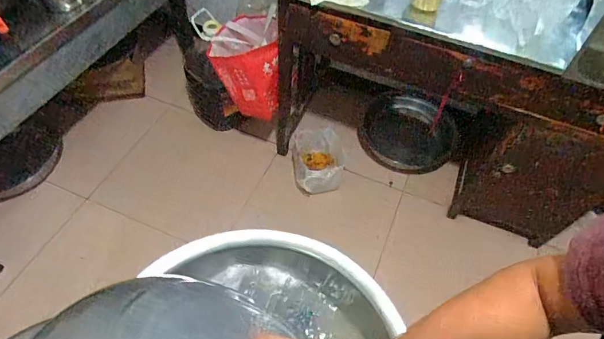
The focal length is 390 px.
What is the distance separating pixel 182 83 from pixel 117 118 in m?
0.351

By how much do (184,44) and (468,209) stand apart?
1400 mm

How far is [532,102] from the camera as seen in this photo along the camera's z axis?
109.3cm

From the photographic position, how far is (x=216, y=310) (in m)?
0.462

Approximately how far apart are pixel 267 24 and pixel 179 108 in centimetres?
72.7

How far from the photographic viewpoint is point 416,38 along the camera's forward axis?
3.536ft

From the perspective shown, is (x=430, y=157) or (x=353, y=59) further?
(x=430, y=157)

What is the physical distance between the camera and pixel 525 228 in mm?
1495

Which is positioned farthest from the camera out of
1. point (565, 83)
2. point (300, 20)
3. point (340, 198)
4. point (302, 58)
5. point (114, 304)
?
point (340, 198)

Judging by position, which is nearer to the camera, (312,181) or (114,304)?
(114,304)

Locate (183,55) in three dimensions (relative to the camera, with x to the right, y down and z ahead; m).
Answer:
(-0.536, -0.515, 1.812)

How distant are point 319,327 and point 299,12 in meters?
0.905

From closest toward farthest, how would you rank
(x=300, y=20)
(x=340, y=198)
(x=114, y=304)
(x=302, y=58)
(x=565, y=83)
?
(x=114, y=304) → (x=565, y=83) → (x=300, y=20) → (x=302, y=58) → (x=340, y=198)

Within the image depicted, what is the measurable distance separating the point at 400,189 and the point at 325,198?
1.087 ft

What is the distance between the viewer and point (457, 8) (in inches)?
41.80

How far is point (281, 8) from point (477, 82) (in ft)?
2.042

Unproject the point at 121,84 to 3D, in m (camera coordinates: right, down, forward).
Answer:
(-0.828, -0.392, 1.852)

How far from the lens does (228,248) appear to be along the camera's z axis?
644mm

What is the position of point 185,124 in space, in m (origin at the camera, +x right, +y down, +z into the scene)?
(-0.562, -0.218, 1.939)

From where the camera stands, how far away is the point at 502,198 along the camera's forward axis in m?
1.412

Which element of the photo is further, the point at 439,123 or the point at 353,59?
the point at 439,123

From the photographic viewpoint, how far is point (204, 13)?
157.8 cm

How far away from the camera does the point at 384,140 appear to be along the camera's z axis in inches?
65.43
